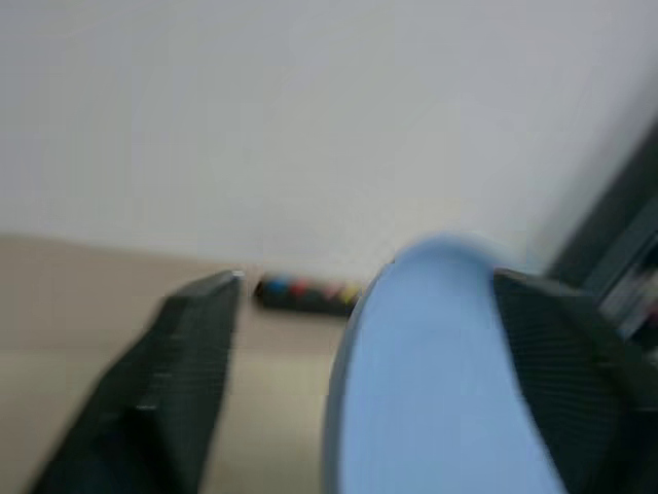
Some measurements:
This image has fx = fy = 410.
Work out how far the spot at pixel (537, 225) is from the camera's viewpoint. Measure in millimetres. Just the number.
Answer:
855
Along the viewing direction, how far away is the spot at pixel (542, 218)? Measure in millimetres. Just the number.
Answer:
851
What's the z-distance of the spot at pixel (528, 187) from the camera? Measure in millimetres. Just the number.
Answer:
807
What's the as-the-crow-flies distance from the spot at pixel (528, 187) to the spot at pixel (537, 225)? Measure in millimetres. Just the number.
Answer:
97
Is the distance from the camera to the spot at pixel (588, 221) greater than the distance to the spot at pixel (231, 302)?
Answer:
yes
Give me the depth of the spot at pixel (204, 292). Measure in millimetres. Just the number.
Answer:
81
